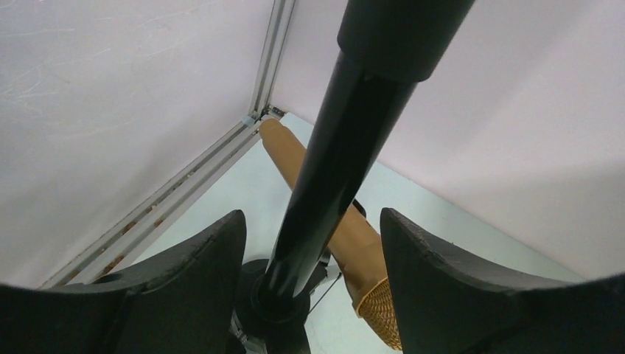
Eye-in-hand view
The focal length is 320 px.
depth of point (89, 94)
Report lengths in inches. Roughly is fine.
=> 12 in.
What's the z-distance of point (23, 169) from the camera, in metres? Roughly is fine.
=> 0.28 m.
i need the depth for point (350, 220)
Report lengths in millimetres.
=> 221 mm.
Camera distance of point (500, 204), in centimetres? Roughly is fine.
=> 62 cm.
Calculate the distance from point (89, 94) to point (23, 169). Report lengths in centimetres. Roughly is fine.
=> 9 cm.
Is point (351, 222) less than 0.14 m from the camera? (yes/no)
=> No.
